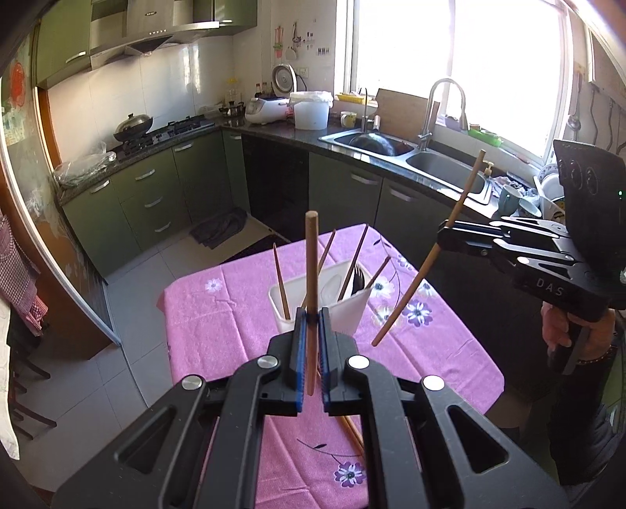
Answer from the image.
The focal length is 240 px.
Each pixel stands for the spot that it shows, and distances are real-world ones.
How far is the spot at 252,83 located from the spot at 398,294? No need to be exact.
=> 205 cm.
How far is the spot at 433,151 located from the spot at 310,105? No need to be exact.
=> 70 cm.
How far is the spot at 236,202 located from the spot at 346,106? No need to be exact.
=> 117 cm.
Which one is more distant from the lens: the spot at 421,253 or the spot at 346,106?
=> The spot at 346,106.
distance camera the spot at 433,151
No need to be exact.
=> 105 cm.
Which of the spot at 310,105 and the spot at 398,294 is the camera farther from?
=> The spot at 310,105.
What distance is the spot at 252,83 from the camera at? No need to be exact.
=> 164 cm.
In this picture, how far from the camera is the spot at 236,202? No need to be exact.
=> 194 cm.
